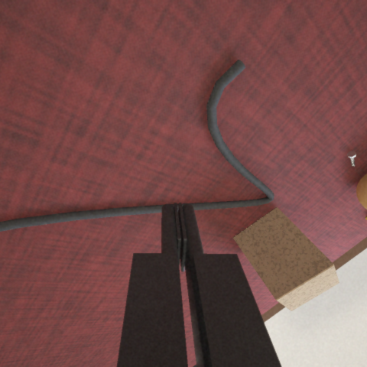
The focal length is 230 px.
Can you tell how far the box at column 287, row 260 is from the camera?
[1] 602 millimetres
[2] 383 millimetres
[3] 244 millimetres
[3] 244 millimetres
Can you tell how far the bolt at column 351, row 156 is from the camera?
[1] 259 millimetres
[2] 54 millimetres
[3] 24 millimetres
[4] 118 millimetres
[1] 259 millimetres
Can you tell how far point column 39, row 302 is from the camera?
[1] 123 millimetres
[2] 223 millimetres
[2] 223 millimetres
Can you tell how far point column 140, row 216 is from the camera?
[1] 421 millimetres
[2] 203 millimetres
[2] 203 millimetres
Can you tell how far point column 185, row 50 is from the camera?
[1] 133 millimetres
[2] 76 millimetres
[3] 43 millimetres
[1] 133 millimetres
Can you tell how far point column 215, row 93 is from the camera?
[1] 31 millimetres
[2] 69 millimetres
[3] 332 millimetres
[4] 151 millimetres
[4] 151 millimetres
